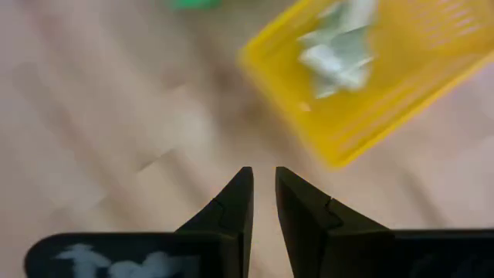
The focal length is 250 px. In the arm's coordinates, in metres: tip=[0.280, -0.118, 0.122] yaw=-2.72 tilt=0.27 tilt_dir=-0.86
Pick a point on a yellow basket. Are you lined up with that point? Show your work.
Yellow basket: pixel (431, 35)
Where the gripper would land: (268, 144)
Offset right in the image ≈ 0.137 m
Offset up in the image ≈ 0.095 m
Image right, in the arm's axes = (cos(yaw), sin(yaw)) = (cos(-2.72), sin(-2.72)) = (-0.912, -0.409)
Image up, in the arm's axes = (-sin(yaw), cos(yaw)) = (0.409, -0.912)
Move = offset right × image right + offset up × image up = 0.137 × (-0.912, -0.409) + 0.095 × (0.409, -0.912) = (-0.086, -0.143) m
New position = tip + move = (0.280, -0.118) + (-0.086, -0.143) = (0.194, -0.261) m
Distance to move = √((-0.086)² + (-0.143)²) = 0.167 m
Lined up (within 0.02 m)? 0.167 ≥ 0.02, so no
